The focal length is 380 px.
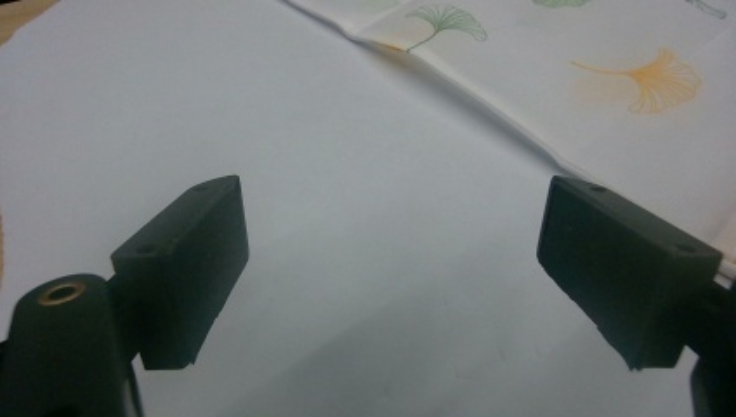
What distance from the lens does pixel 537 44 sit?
240 millimetres

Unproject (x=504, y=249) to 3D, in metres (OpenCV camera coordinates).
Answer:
(0.054, 0.016, 0.149)

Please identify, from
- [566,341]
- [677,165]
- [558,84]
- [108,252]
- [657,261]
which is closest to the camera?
[657,261]

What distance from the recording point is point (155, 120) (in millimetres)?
210

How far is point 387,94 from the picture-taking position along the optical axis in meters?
0.222

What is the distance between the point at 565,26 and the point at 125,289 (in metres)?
0.291

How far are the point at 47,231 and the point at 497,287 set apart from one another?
18.8cm

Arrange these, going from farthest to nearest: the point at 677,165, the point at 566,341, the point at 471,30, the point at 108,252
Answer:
1. the point at 471,30
2. the point at 677,165
3. the point at 108,252
4. the point at 566,341

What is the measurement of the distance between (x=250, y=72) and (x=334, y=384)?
0.201 metres

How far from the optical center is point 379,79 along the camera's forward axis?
23.4cm

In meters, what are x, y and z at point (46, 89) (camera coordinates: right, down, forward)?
(-0.200, -0.074, 0.233)

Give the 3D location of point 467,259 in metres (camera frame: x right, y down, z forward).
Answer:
(0.038, 0.020, 0.146)

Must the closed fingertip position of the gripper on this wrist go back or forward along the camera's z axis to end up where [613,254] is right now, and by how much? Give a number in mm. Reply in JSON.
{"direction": "back", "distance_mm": 34}

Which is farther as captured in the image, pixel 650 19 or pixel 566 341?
pixel 650 19

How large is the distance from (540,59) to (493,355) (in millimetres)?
187

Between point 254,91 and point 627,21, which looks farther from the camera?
point 627,21

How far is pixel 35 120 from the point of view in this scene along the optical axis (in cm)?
21.1

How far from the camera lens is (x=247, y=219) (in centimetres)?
16.2

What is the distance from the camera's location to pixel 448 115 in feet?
0.680

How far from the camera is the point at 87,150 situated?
0.193 m

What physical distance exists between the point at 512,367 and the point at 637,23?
26.8cm

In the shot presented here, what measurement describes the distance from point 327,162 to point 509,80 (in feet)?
0.388

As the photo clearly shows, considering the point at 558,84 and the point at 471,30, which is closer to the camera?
the point at 558,84

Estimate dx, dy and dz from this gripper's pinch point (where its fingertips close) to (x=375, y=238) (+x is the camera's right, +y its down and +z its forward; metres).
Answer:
(-0.007, 0.010, 0.042)

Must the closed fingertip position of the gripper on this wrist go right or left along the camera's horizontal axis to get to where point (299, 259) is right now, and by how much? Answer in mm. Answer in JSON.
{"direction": "left", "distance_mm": 37}

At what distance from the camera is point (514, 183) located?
173 mm

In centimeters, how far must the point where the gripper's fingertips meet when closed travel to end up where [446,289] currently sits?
4.3
